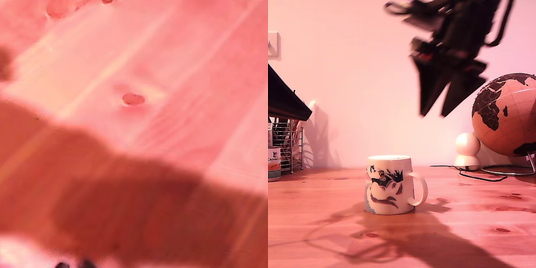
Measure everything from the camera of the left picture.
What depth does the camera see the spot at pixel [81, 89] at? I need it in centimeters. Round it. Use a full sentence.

From where the picture was taken, the spot at pixel [81, 89] is about 38cm away.

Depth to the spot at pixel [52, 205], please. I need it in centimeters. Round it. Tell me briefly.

The depth of the spot at pixel [52, 205] is 31cm.

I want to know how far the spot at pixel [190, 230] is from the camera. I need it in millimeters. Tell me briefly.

The depth of the spot at pixel [190, 230] is 336mm.

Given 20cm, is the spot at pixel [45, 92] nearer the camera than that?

No.

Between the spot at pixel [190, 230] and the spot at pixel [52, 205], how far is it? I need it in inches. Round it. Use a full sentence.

Taking depth into account, the spot at pixel [52, 205] and the spot at pixel [190, 230] are 3in apart.

